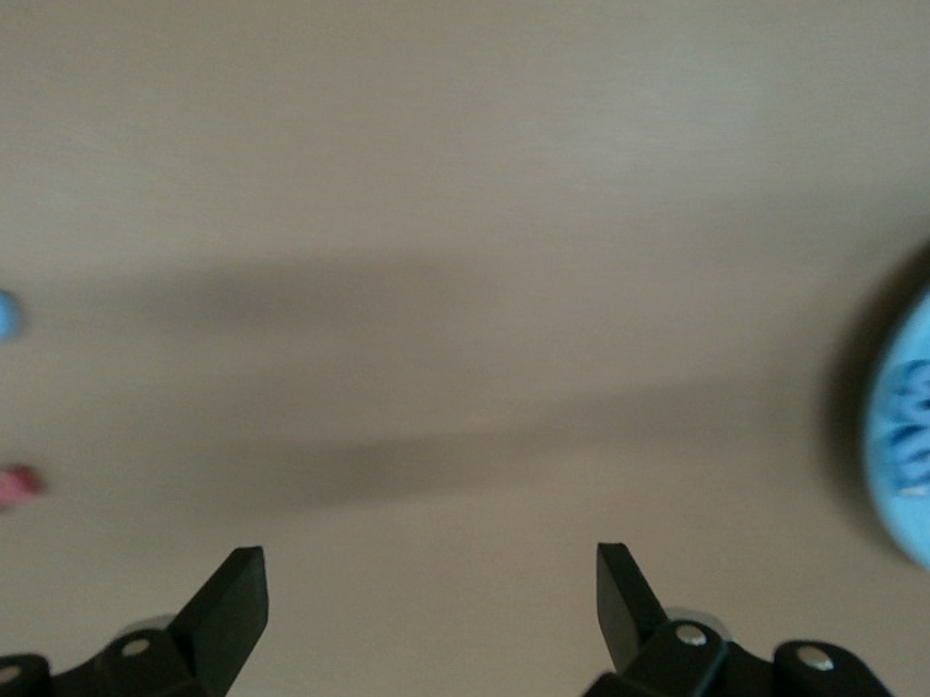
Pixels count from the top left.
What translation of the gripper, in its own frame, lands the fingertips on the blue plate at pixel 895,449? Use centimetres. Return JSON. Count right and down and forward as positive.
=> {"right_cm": 21.8, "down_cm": 0.0, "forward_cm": 10.3}
